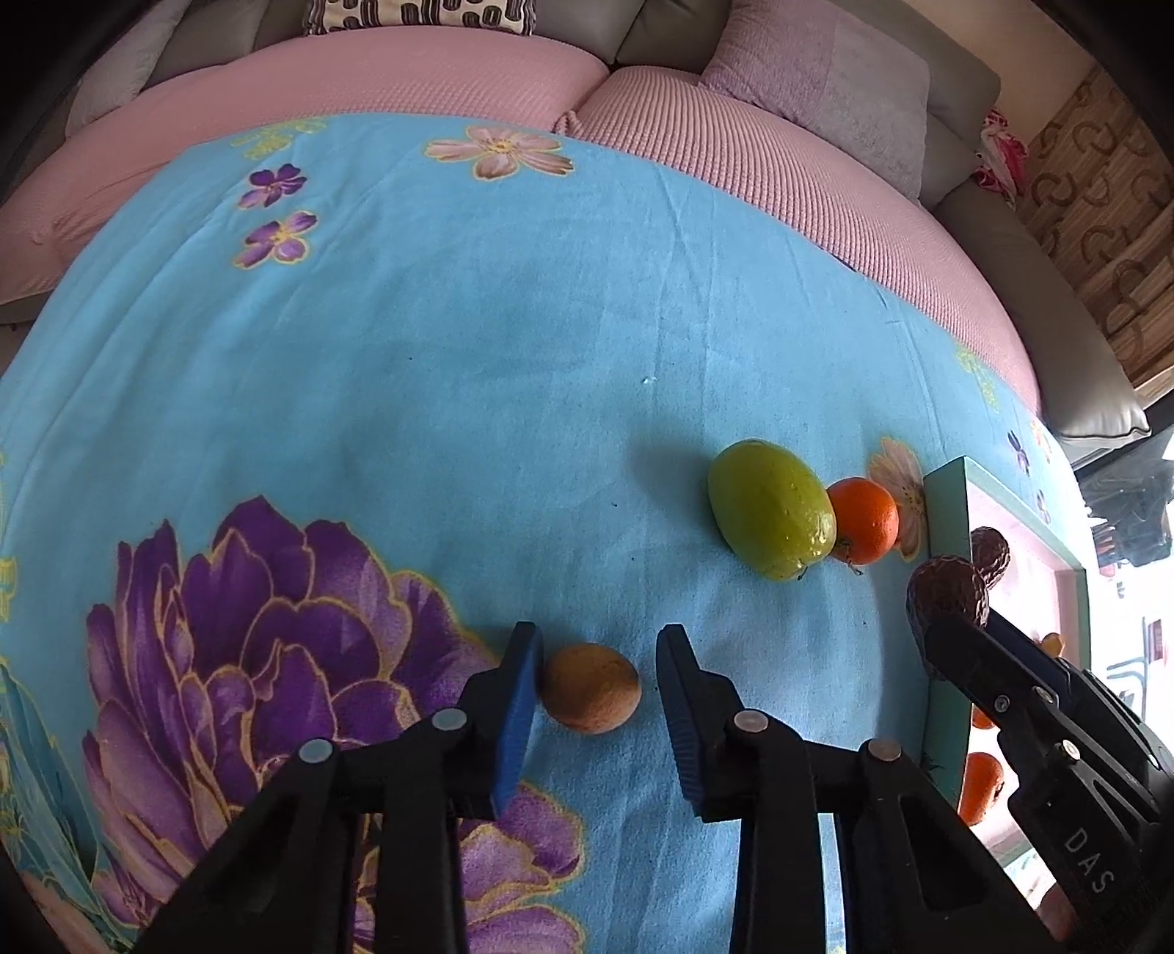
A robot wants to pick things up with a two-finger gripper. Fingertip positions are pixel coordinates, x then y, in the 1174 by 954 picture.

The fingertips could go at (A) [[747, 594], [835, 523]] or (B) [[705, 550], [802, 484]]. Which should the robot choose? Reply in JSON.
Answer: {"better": "B", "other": "blocked"}

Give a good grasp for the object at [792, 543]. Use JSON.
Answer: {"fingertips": [[721, 432], [793, 602]]}

